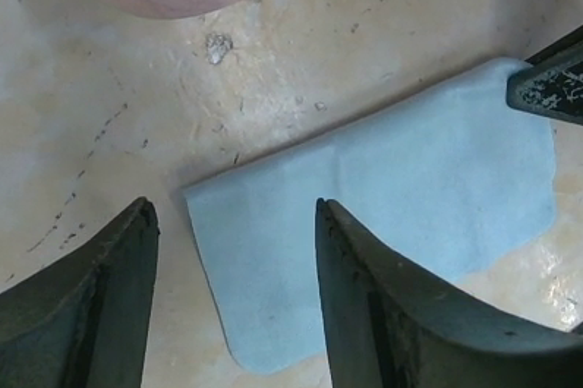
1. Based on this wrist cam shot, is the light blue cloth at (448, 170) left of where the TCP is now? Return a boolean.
False
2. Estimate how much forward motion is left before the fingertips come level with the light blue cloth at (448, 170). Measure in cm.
4 centimeters
